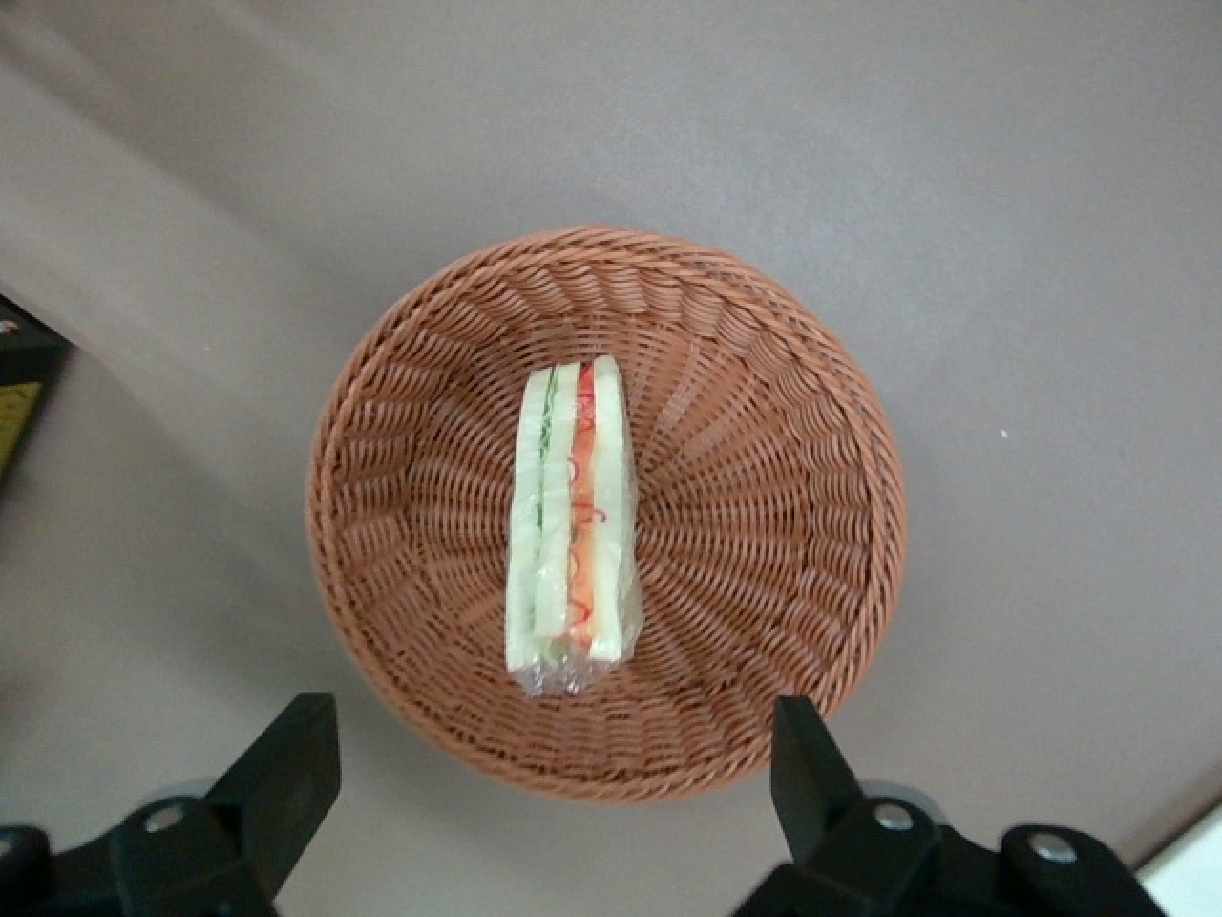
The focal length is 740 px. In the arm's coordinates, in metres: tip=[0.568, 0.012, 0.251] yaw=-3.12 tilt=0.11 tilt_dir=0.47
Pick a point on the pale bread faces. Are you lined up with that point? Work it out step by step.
Pale bread faces: at (568, 524)
Spot straight below the gripper: (624, 508)
Gap right in the picture: about -0.023 m
Gap up in the picture: about -0.005 m
Picture right, in the arm's axes = (cos(yaw), sin(yaw)) = (cos(-3.12), sin(-3.12)) = (-1.000, -0.022)
Picture up, in the arm's axes = (-sin(yaw), cos(yaw)) = (0.022, -1.000)
Move = gap right * picture right + gap up * picture up = -0.023 * (-1.000, -0.022) + (-0.005) * (0.022, -1.000) = (0.023, 0.006) m
Target = tip + move = (0.568, 0.012) + (0.023, 0.006) = (0.591, 0.018) m
Distance to move = sqrt(0.023^2 + 0.006^2) = 0.024 m
Lined up (within 0.02 m)? 0.024 >= 0.02, so no
